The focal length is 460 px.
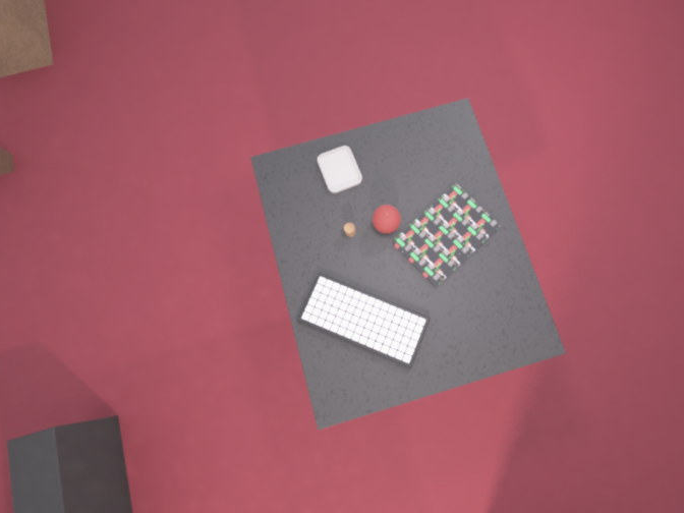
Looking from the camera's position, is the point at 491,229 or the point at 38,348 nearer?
the point at 491,229

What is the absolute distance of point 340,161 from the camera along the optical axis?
124.7cm

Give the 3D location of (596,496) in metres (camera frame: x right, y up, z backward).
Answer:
(0.921, -0.868, -1.593)

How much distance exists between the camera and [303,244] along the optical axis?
1204mm

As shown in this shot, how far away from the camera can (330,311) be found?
1139 mm

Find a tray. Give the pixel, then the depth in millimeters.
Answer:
[339, 169], 1242 millimeters

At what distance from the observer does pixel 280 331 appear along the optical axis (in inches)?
72.60

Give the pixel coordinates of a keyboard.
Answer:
(364, 320)

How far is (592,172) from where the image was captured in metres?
1.88

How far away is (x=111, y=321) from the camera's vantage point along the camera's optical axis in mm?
1918

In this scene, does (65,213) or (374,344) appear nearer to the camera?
(374,344)

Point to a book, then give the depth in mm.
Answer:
(445,235), 1165 mm

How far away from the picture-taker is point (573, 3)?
81.85 inches

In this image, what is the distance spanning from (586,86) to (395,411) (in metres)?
1.64

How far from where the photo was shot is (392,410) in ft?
5.68

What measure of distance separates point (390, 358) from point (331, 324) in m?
0.17

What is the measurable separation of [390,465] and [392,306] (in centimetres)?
85.7

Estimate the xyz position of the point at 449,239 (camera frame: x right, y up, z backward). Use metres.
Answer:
(0.275, 0.043, -1.161)

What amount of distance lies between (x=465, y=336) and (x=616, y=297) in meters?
1.01

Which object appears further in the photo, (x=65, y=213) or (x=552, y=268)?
(x=65, y=213)
